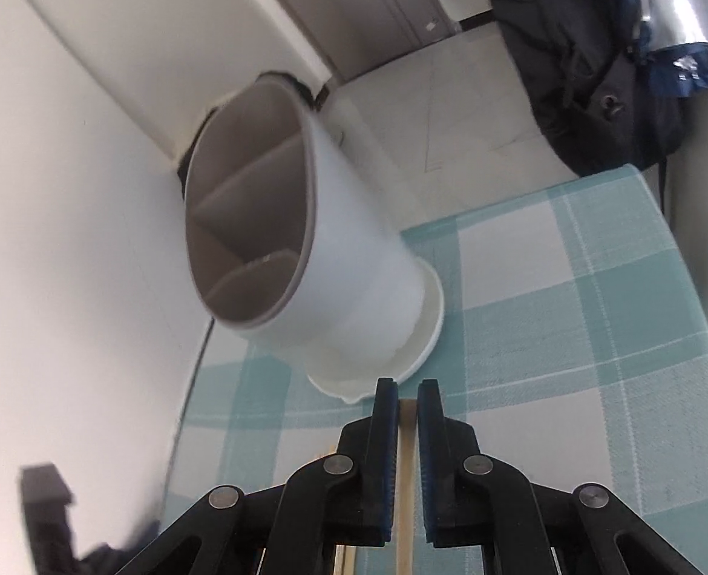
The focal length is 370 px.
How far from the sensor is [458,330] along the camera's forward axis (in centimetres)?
22.8

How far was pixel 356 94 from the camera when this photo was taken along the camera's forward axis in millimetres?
1982

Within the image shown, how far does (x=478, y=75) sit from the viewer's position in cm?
133.6

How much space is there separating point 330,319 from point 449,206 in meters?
0.847

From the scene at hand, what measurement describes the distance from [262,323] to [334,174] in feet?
0.254

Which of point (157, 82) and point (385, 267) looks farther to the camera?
point (157, 82)

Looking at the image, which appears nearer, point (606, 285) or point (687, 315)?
point (687, 315)

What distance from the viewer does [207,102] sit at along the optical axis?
137.1 cm

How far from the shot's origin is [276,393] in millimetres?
294

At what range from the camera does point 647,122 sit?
0.255 m

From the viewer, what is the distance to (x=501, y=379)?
0.192 meters

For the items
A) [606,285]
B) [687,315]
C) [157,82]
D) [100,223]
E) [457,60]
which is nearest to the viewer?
[687,315]

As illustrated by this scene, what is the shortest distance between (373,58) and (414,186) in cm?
156.4

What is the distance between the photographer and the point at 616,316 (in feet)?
0.546

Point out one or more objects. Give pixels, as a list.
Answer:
- divided utensil holder (301, 243)

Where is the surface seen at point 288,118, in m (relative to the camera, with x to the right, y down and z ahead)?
(-0.037, -0.090, 0.186)

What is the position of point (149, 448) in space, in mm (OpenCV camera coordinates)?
(-613, 454, 899)

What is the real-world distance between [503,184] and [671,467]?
0.885m
